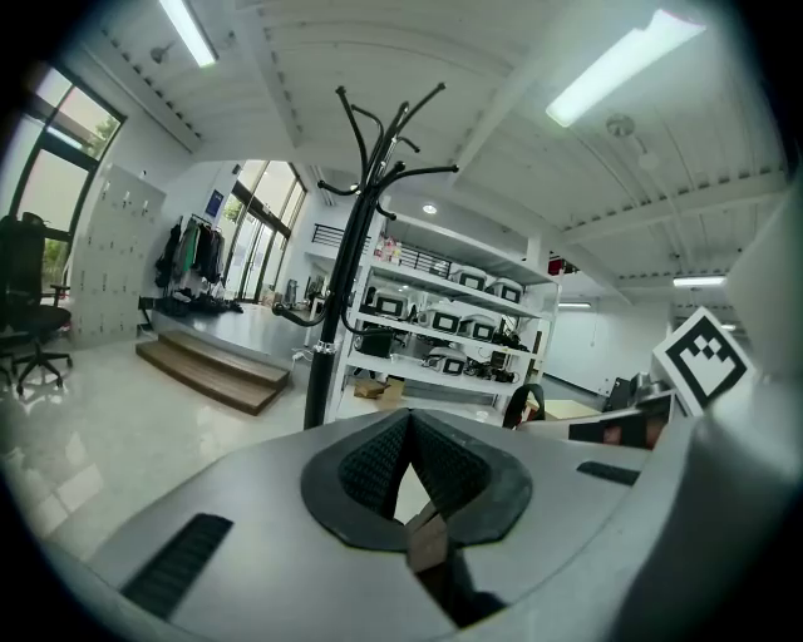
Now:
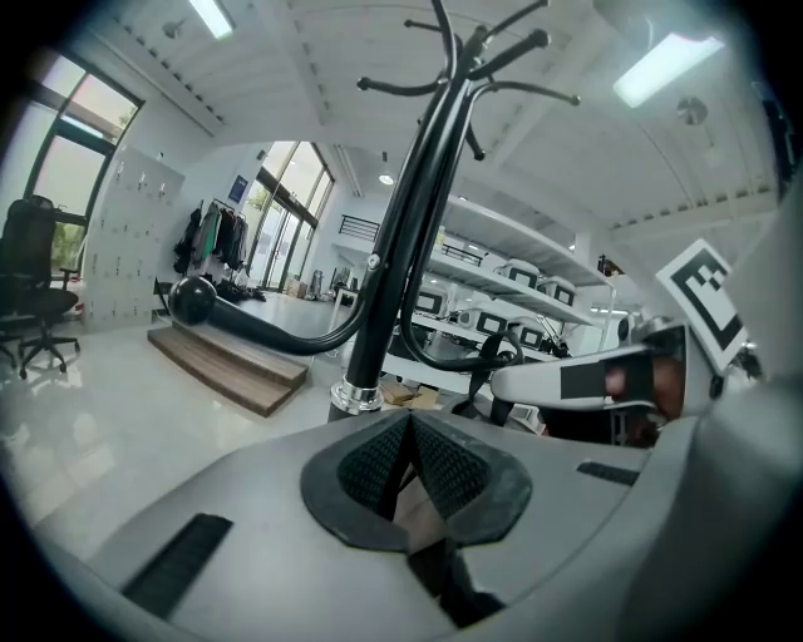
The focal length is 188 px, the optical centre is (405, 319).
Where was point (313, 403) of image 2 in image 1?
[295, 402]
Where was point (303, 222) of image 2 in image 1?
[276, 233]
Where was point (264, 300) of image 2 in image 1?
[241, 311]
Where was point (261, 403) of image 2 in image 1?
[250, 403]
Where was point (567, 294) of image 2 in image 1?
[514, 292]
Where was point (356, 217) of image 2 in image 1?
[329, 226]
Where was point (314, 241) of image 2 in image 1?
[287, 251]
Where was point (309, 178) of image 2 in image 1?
[282, 189]
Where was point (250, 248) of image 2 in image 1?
[226, 261]
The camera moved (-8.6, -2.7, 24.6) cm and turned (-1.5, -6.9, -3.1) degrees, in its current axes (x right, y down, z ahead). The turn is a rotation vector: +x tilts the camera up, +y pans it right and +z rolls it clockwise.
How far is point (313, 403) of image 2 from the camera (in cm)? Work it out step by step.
Same point in image 1: (295, 402)
Lens distortion: too large to triangulate
Depth by eye ~ 147.2 cm
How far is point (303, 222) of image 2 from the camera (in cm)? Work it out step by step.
Same point in image 1: (276, 233)
Lens distortion: too large to triangulate
Depth by eye ~ 500.0 cm
